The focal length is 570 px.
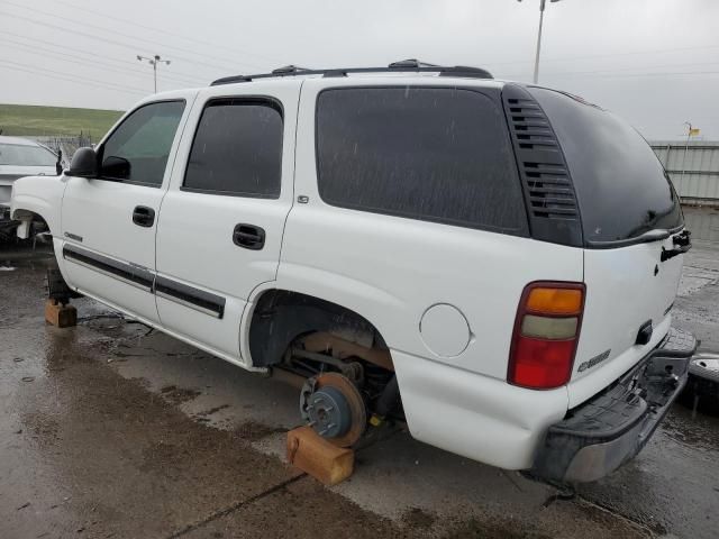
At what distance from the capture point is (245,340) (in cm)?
302

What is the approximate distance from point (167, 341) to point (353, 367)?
2.51 metres

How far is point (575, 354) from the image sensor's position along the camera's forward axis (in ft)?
6.84

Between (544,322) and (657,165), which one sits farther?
(657,165)

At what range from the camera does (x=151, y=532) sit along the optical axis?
2412 millimetres

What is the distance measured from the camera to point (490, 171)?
2.17 metres

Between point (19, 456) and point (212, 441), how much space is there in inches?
38.4

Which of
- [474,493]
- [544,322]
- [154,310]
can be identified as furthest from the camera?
[154,310]

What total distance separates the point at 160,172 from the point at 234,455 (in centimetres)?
179

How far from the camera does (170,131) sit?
11.8 feet

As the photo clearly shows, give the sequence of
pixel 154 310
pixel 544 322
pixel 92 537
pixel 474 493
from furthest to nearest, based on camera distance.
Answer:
pixel 154 310 → pixel 474 493 → pixel 92 537 → pixel 544 322

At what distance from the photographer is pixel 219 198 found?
10.2 ft

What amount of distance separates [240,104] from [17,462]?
221 cm

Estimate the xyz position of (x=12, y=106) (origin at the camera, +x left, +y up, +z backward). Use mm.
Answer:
(43446, 20491, -70875)

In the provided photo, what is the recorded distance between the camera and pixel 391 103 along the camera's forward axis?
2510mm

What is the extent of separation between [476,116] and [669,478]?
2280 millimetres

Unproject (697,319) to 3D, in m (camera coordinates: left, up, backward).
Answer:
(-3.75, -0.56, -6.28)

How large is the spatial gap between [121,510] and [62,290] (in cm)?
296

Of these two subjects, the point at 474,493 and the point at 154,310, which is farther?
the point at 154,310

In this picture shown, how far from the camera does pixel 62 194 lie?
4.30 m

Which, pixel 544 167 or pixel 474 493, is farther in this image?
pixel 474 493

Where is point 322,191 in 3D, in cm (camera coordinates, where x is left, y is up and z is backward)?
(17, 37, -268)

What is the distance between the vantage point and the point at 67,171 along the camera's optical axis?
13.3ft
